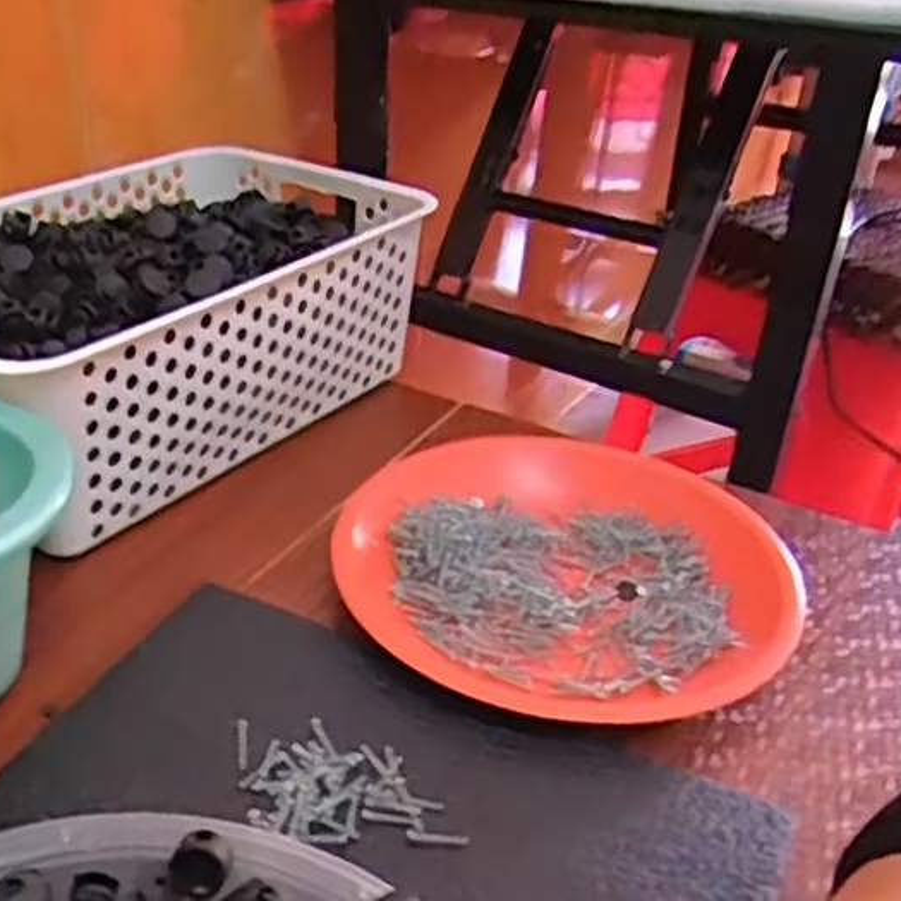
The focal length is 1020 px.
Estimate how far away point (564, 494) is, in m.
0.45
